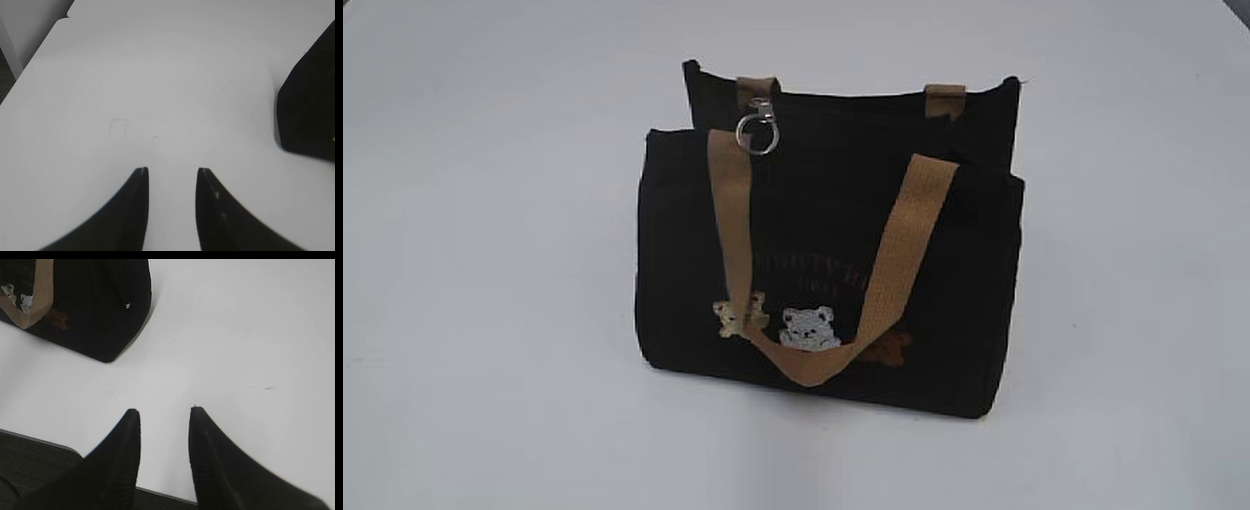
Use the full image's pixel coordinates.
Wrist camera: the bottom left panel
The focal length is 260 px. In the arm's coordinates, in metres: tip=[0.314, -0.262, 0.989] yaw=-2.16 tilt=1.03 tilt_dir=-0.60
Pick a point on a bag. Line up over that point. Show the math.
Bag: pixel (94, 307)
Going straight down, the gripper lands at: (159, 503)
Error right in the image ≈ -0.087 m
Error up in the image ≈ 0.222 m
Image right, in the arm's axes = (cos(yaw), sin(yaw)) = (cos(-2.16), sin(-2.16)) = (-0.556, -0.831)
Image up, in the arm's axes = (-sin(yaw), cos(yaw)) = (0.831, -0.556)
Move = error right × image right + error up × image up = -0.087 × (-0.556, -0.831) + 0.222 × (0.831, -0.556) = (0.233, -0.051) m
Goal = tip + move = (0.314, -0.262) + (0.233, -0.051) = (0.547, -0.313) m
Distance to move = √(0.233² + (-0.051)²) = 0.239 m
Lined up before the move (within 0.02 m)? 0.239 ≥ 0.02, so no
